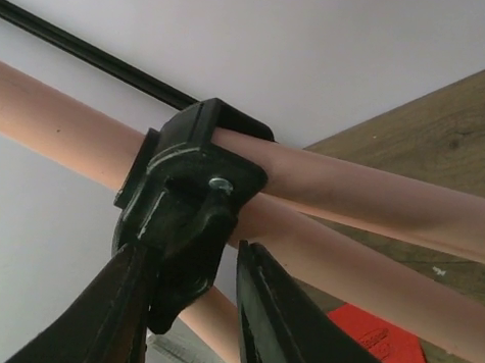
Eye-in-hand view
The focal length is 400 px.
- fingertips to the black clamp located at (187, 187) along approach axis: 1.4 cm
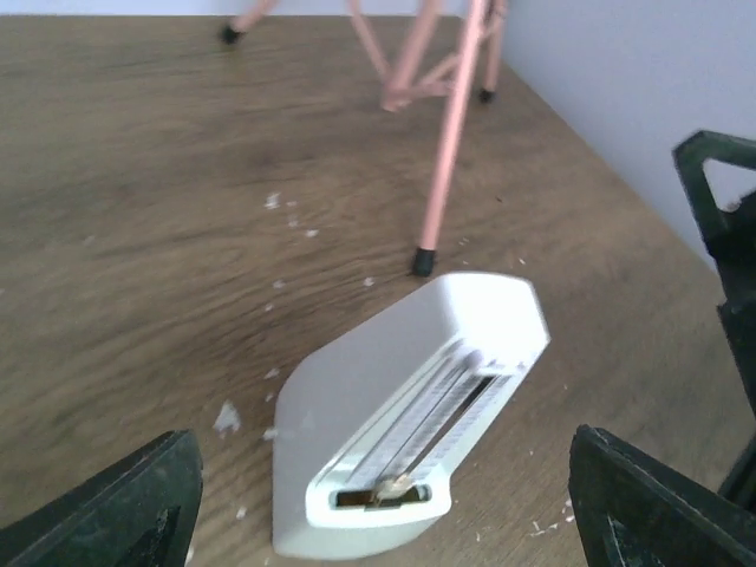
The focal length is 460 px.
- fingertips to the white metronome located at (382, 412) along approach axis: 7.1 cm
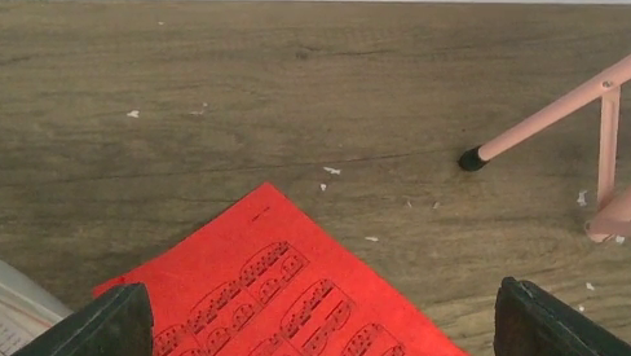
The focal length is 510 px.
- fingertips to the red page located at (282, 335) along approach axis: 18.6 cm
